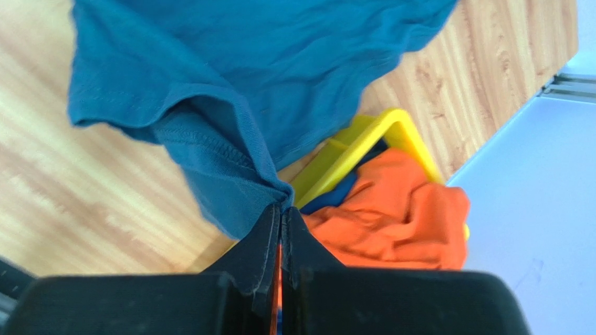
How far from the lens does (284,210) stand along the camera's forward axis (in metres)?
0.14

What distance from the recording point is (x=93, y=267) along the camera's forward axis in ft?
0.95

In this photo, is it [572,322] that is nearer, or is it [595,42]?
[572,322]

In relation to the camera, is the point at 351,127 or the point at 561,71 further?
the point at 561,71

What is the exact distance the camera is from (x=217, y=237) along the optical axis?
34.1 cm

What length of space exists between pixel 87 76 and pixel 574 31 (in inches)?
25.35

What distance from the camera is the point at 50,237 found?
26.3 cm

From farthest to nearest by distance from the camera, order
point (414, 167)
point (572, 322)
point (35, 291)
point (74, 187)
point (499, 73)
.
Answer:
point (499, 73) > point (572, 322) > point (414, 167) > point (74, 187) > point (35, 291)

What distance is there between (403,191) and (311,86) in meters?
0.13

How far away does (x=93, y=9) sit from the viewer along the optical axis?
0.21m

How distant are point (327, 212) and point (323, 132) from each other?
87 mm

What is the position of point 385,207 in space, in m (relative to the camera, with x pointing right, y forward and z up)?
(0.075, 0.294, -0.035)

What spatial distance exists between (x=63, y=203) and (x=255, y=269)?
0.26m

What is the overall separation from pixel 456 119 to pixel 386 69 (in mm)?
165

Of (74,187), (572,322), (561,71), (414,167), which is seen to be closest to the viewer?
(74,187)

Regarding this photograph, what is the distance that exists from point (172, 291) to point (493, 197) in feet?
1.91

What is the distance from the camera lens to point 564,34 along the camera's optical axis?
515 mm

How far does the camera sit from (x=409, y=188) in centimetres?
32.3

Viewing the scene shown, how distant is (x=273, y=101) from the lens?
312 mm

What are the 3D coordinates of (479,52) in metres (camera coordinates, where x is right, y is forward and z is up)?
(0.229, 0.441, 0.146)

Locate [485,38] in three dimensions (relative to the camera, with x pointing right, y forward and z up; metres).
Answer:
(0.234, 0.438, 0.162)

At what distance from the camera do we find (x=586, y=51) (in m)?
0.54

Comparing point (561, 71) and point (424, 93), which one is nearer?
point (424, 93)
